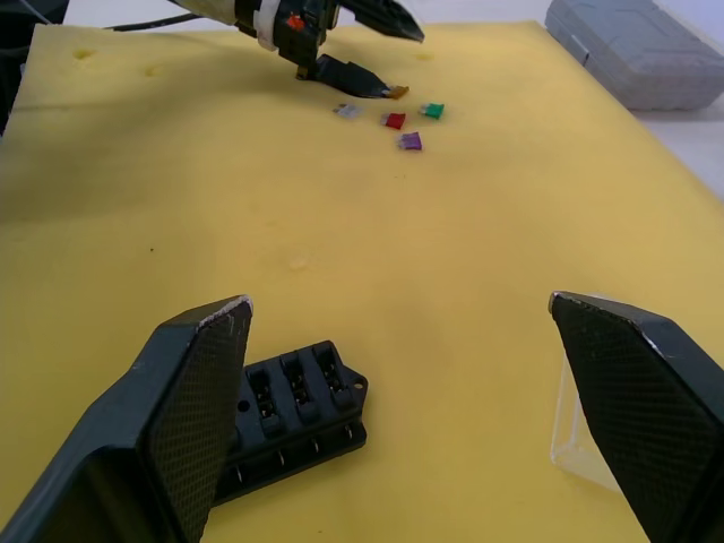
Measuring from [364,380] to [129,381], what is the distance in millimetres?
161

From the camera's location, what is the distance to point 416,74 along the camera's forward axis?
1.390 feet

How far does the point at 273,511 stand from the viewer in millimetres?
184

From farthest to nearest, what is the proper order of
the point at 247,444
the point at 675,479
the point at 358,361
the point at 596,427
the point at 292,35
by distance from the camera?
the point at 292,35, the point at 358,361, the point at 247,444, the point at 596,427, the point at 675,479

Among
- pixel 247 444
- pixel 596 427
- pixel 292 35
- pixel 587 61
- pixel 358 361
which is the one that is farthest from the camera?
pixel 587 61

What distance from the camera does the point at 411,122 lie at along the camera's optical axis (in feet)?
1.22

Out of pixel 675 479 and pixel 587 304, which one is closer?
pixel 675 479

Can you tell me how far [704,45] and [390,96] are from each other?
384mm

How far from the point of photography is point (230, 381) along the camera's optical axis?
0.09 meters

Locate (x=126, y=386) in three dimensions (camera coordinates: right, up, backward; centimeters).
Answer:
(-3.3, -1.6, -6.3)

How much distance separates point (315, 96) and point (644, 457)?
36.6 centimetres

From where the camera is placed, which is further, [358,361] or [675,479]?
[358,361]

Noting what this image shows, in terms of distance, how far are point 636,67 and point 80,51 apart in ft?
1.75

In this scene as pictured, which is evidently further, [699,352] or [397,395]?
[397,395]

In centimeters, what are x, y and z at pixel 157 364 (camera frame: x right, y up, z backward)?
(-3.0, -1.4, -6.6)

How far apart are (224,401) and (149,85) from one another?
366mm

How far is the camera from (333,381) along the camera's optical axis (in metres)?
0.20

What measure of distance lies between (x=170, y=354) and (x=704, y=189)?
0.43 metres

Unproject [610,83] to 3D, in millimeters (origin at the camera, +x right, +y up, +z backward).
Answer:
(266, 203, -481)

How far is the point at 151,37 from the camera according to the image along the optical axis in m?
0.41

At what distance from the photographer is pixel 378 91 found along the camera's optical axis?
0.40 m

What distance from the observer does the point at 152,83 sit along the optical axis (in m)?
0.37

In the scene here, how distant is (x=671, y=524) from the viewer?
67mm
